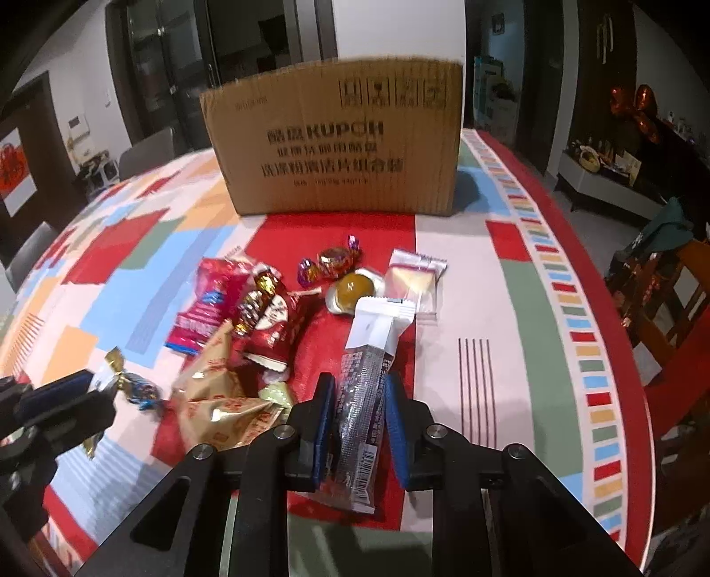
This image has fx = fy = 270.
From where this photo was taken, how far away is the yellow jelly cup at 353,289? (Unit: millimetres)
180 mm.
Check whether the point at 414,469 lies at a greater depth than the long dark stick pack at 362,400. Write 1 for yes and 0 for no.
0
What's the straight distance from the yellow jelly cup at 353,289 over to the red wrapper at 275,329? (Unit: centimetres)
5.7 cm.
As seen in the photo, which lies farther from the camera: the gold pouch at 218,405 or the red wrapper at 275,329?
The red wrapper.
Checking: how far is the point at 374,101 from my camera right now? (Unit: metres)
0.169 m.
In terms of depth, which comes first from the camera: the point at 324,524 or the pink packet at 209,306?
The point at 324,524.
